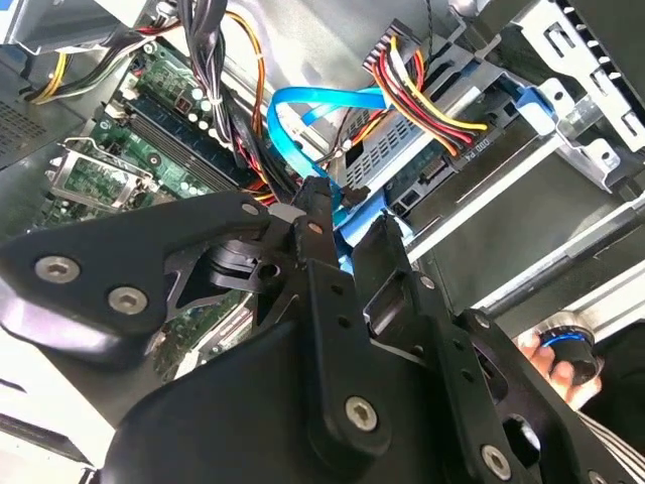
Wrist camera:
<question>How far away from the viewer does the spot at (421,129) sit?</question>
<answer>approximately 18.0 centimeters</answer>
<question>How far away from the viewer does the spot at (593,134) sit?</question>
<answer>approximately 16.3 centimeters</answer>
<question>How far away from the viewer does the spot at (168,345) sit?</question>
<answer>approximately 40.5 centimeters</answer>
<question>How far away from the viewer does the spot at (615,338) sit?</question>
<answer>approximately 70.2 centimeters</answer>
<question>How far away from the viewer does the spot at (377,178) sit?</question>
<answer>approximately 18.6 centimeters</answer>
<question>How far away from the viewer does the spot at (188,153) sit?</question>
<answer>approximately 29.8 centimeters</answer>
